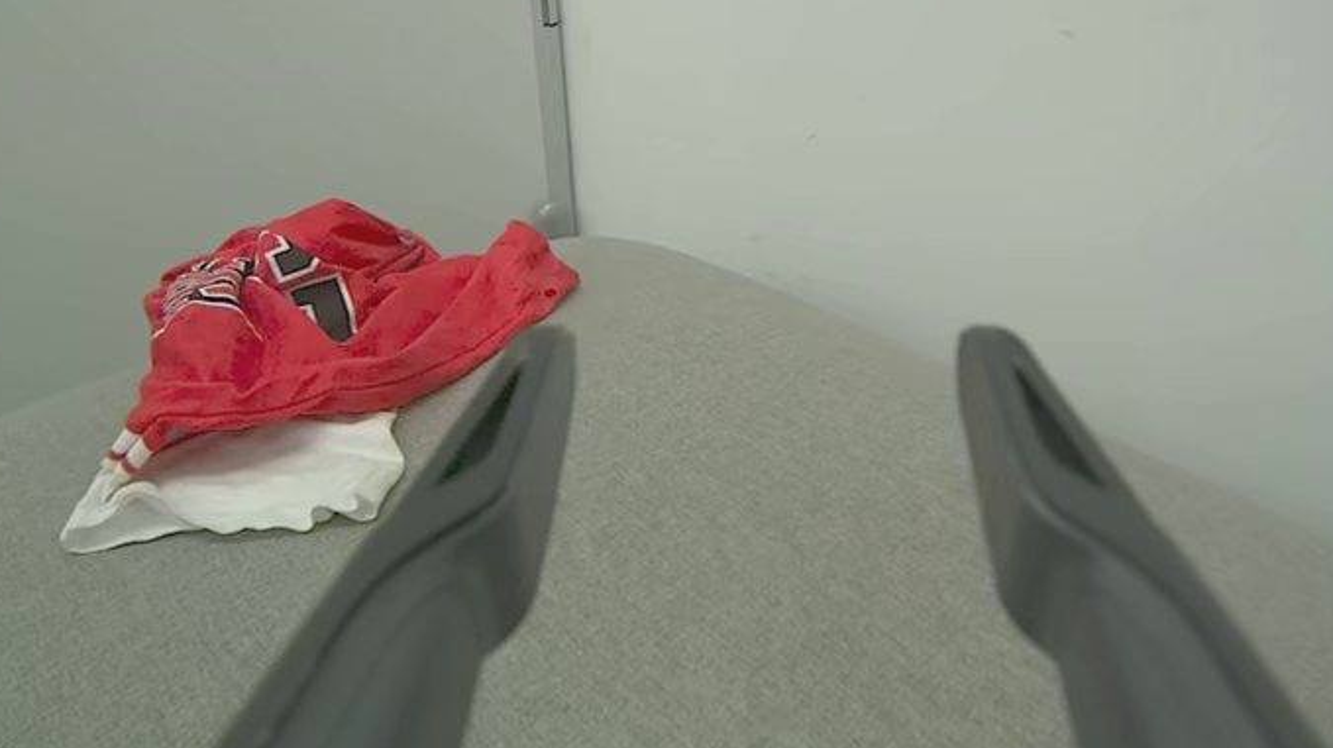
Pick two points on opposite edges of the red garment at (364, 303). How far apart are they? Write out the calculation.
Physical span ≈ 22.5 cm
Edge pixels: (151, 353), (557, 259)
Span in pixels = √((557 − 151)² + (353 − 259)²) = 417 px
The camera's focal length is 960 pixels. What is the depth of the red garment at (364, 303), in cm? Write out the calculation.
Distance from the camera = focal length × physical span / span in pixels = 960 × 22.5 / 417 = 51.8 cm
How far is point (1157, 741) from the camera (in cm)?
6.6
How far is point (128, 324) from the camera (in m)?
0.800
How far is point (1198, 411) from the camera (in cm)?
61.5
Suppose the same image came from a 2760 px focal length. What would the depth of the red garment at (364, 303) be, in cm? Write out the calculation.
Distance from the camera = focal length × physical span / span in pixels = 2760 × 22.5 / 417 = 148.9 cm
